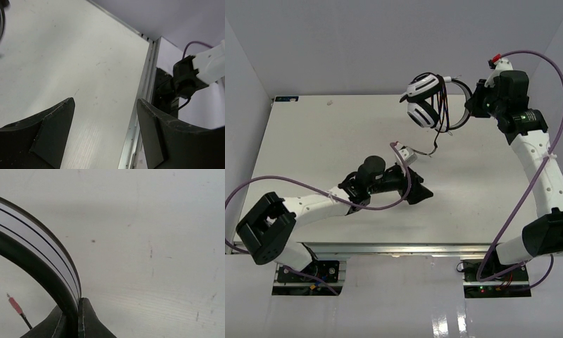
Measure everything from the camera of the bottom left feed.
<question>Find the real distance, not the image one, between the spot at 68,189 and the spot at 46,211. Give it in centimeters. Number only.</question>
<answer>7</answer>
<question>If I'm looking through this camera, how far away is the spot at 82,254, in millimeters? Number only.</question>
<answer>483</answer>
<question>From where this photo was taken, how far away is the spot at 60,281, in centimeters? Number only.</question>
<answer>11</answer>
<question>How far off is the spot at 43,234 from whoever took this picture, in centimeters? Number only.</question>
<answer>12</answer>
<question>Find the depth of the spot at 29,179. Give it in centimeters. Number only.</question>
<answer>55</answer>
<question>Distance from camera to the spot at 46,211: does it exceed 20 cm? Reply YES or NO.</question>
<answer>YES</answer>
